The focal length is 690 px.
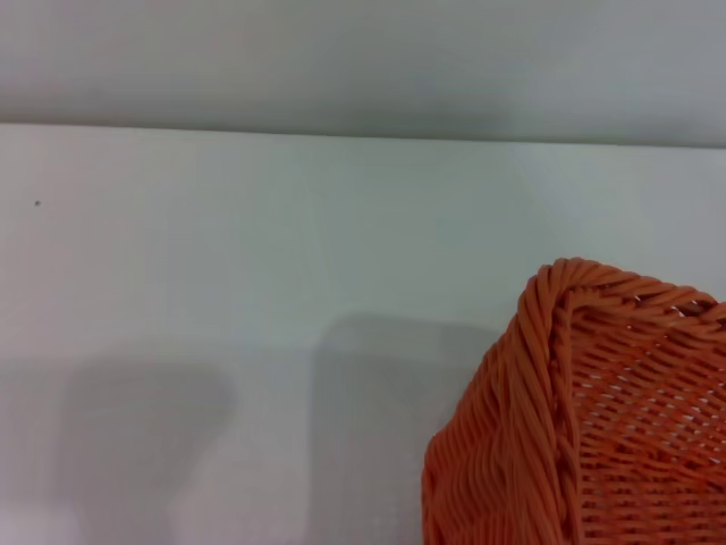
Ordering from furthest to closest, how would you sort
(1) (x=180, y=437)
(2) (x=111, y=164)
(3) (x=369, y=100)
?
(3) (x=369, y=100) > (2) (x=111, y=164) > (1) (x=180, y=437)

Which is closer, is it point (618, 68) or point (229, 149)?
point (229, 149)

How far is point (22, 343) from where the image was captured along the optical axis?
0.274m

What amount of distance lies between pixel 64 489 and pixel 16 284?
88 mm

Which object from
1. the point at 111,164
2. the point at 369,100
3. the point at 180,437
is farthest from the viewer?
the point at 369,100

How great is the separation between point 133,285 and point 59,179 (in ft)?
0.211

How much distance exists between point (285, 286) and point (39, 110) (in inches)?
6.16

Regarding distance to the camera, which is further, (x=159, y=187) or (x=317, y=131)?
(x=317, y=131)

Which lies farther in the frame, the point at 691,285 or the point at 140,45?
the point at 691,285

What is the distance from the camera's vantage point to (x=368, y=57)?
0.385 meters

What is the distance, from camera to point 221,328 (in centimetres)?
30.7

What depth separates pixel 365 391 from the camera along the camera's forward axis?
1.034 feet

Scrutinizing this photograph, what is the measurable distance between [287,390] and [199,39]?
178 millimetres

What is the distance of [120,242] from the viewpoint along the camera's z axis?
1.028 ft

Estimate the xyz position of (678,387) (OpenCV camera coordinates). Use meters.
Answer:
(0.143, 0.050, 0.309)

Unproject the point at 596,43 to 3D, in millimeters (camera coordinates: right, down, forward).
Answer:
(147, -142, 426)

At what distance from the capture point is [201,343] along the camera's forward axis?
0.300 meters

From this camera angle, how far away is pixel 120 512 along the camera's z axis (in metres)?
0.254

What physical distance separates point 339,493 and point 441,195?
188mm

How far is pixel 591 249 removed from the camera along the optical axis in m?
0.422

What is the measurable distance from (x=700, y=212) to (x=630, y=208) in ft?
0.208

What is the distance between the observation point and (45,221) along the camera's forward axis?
0.306 meters

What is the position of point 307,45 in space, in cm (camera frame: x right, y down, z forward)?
(-2.5, -12.1, 36.7)
